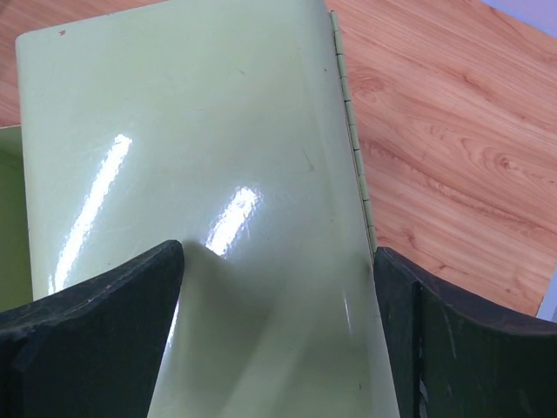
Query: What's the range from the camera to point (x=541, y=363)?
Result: 47 mm
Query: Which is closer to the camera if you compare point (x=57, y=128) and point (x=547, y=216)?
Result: point (x=57, y=128)
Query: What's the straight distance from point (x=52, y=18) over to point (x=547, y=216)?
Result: 521 mm
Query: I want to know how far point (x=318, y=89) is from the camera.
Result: 156 mm
